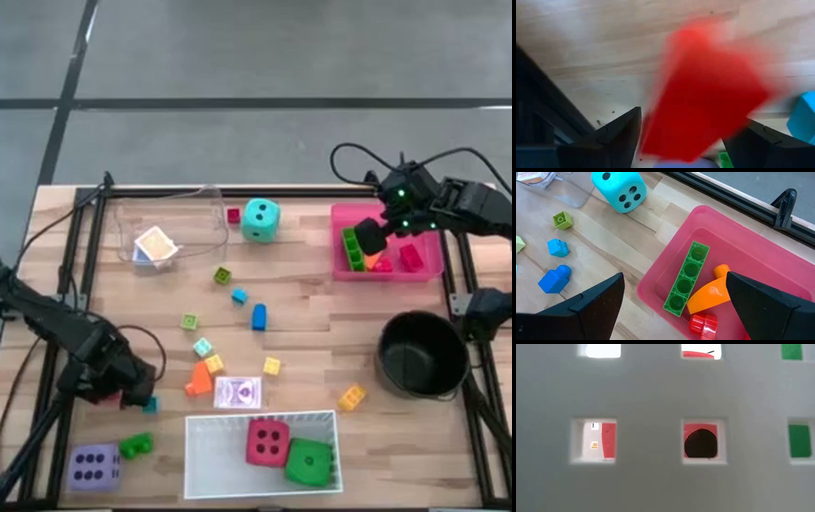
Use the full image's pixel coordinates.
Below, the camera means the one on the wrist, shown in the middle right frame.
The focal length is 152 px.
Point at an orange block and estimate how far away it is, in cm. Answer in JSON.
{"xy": [710, 295], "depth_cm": 24.5}
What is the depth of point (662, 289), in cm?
29.8
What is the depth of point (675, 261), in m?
0.31
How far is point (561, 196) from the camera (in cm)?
39.0
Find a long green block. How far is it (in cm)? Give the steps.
Location: (686, 277)
Edge pixels: (671, 312), (702, 244)
Span in the image = sqrt((702 - 671)**2 + (312 - 244)**2) = 75 px
True span ~ 12.5 cm
Depth = focal length * true span / span in the image = 152 * 12.5 / 75 = 25.3 cm
